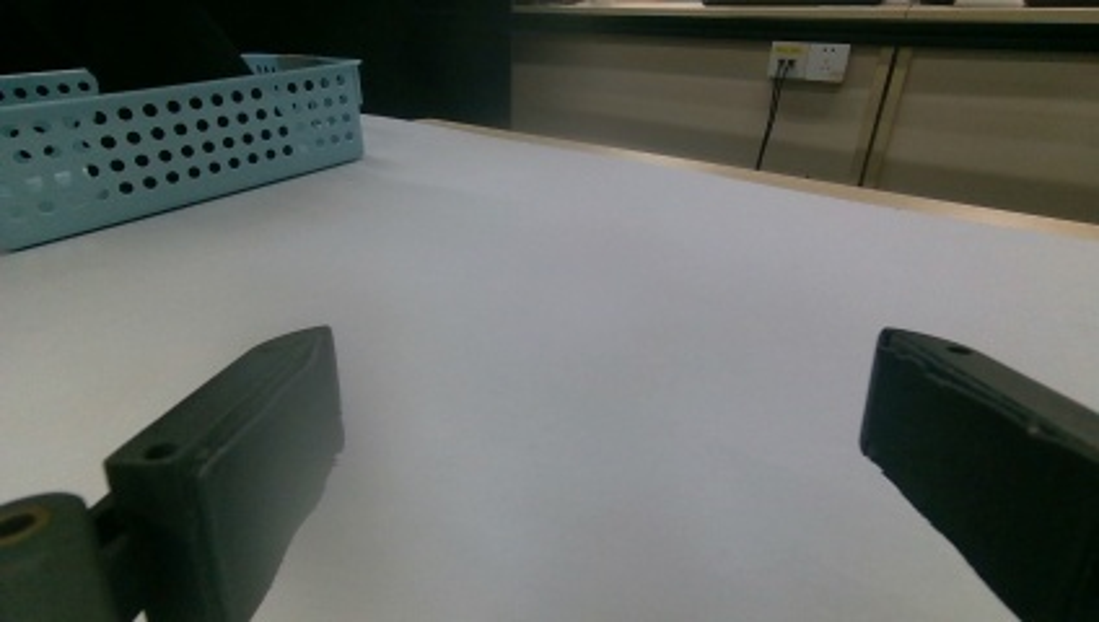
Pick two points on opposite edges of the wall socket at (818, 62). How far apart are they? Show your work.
Physical size ≈ 16.8 cm
Edges: (771, 62), (848, 62)
Size in pixels = 848 - 771 = 77 px
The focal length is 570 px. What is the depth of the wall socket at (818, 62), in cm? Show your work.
Distance from the camera = focal length · physical size / size in pixels = 570 · 16.8 / 77 = 124.4 cm
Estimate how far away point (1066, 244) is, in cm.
33.0
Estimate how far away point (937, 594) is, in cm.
14.9
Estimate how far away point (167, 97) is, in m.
0.378
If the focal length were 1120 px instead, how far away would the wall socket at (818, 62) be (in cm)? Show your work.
Distance from the camera = focal length · physical size / size in pixels = 1120 · 16.8 / 77 = 244.4 cm
